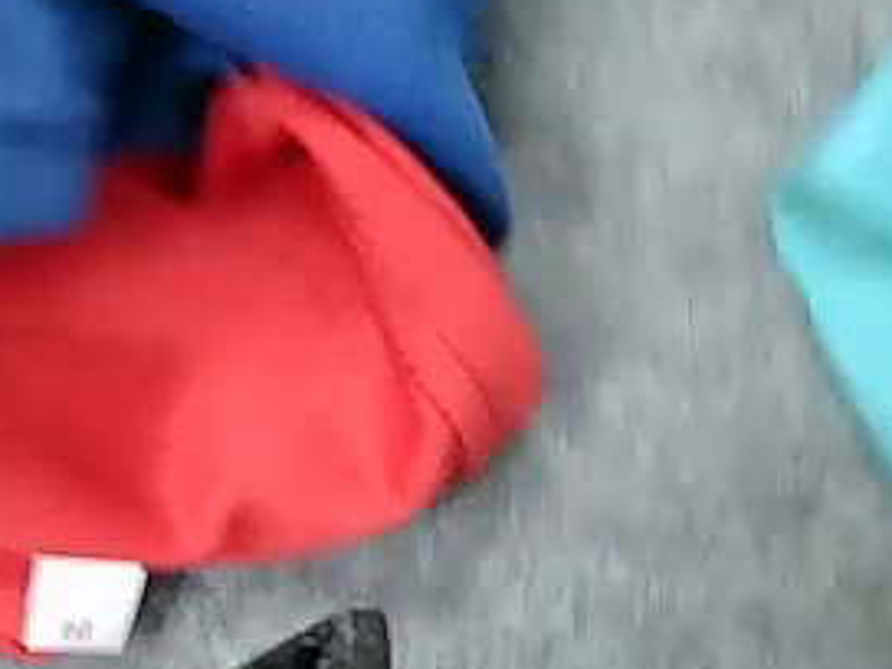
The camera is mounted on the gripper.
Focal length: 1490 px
1. Find the true width of the white size tag at [83, 601]. Measure in cm.
about 1.6 centimeters
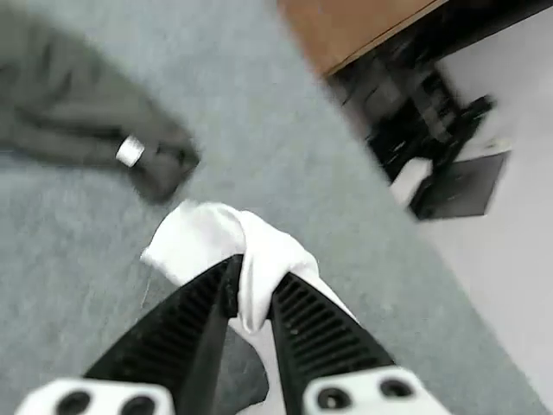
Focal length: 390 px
2. Find the true width of the small white label. Measure in cm.
about 1.7 centimeters
